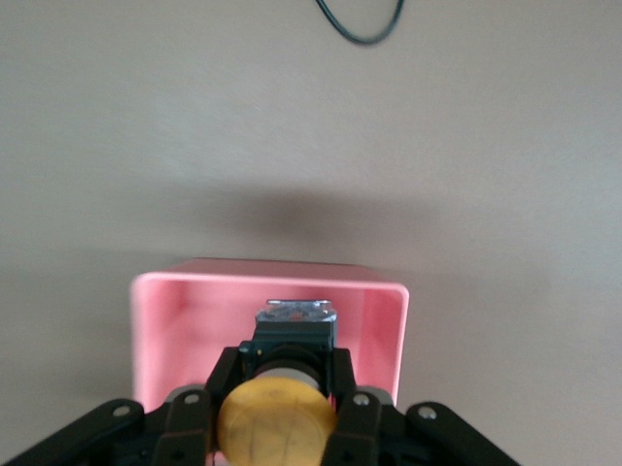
Prompt: Is the yellow button near (x=277, y=423) more than 73 millimetres from where the picture was taken? True or false?
Response: True.

Prompt: Find out if point (x=95, y=91) is farther than 600 millimetres from the camera
True or false?
Response: False.

Prompt: Please tell me the depth of point (x=354, y=83) as seen from the camera. No need to be exact.
Response: 259 millimetres.

